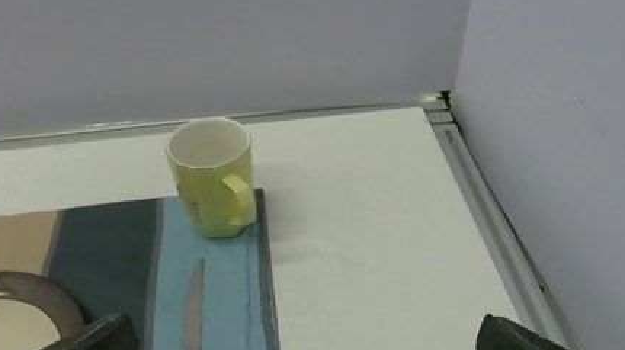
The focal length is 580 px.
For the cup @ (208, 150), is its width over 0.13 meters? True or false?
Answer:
false
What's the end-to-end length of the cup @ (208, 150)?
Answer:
12.2 centimeters, roughly.
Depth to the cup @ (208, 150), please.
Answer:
I'd say 58.4 centimeters.
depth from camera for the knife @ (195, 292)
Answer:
Somewhere near 57.0 centimeters.
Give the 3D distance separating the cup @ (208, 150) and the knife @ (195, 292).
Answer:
They're about 14.5 centimeters apart.
